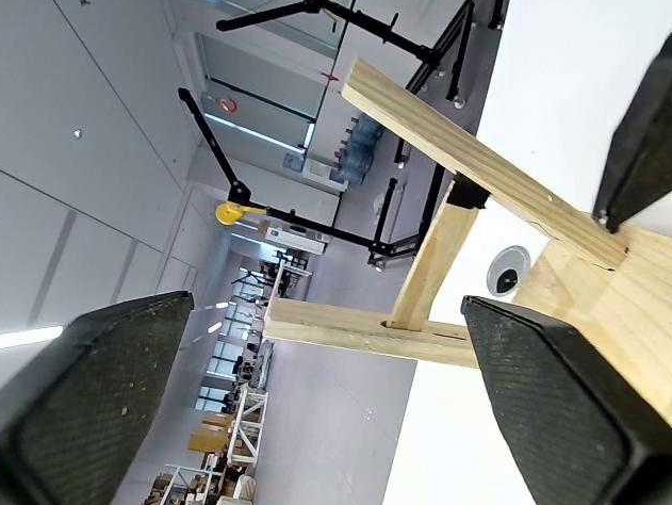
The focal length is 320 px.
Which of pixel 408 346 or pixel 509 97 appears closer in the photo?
pixel 408 346

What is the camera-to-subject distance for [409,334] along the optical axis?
226 mm

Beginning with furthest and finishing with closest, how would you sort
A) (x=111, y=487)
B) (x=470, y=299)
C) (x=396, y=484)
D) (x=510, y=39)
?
(x=510, y=39)
(x=396, y=484)
(x=470, y=299)
(x=111, y=487)

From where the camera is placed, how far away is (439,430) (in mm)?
356

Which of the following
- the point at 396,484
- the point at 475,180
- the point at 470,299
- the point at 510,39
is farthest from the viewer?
the point at 510,39

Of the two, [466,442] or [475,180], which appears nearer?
[475,180]

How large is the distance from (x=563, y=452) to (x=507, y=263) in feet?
1.05

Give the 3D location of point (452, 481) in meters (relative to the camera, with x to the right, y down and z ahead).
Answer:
(0.118, 0.231, 0.313)

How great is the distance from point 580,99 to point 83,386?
42.9 centimetres

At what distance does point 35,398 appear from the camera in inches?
1.88

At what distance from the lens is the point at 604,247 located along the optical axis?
0.699ft

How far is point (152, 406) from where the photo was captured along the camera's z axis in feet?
0.26

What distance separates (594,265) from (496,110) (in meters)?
0.32

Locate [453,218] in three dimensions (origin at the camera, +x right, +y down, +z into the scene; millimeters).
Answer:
(73, -21, 204)

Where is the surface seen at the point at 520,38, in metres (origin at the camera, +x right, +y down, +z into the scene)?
(0.256, -0.296, 0.474)

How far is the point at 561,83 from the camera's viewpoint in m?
0.36

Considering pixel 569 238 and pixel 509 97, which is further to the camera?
pixel 509 97

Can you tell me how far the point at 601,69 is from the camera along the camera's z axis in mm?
315

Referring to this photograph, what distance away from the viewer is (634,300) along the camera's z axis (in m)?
0.20

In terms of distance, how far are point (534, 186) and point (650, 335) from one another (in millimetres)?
111

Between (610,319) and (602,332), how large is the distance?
0.01 metres

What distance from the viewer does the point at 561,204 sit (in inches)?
8.05

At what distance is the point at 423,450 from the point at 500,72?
0.53m
